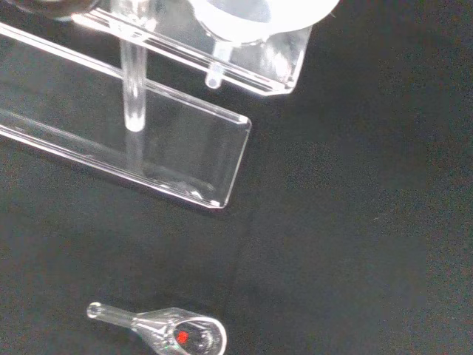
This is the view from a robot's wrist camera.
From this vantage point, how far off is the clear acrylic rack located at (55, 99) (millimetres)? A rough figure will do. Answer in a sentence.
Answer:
The depth is 401 mm.
